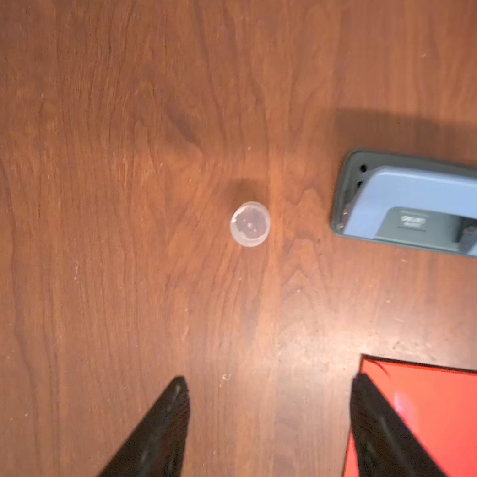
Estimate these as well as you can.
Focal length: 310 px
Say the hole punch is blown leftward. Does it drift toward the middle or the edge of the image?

The middle.

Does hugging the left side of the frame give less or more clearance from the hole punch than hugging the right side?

More.

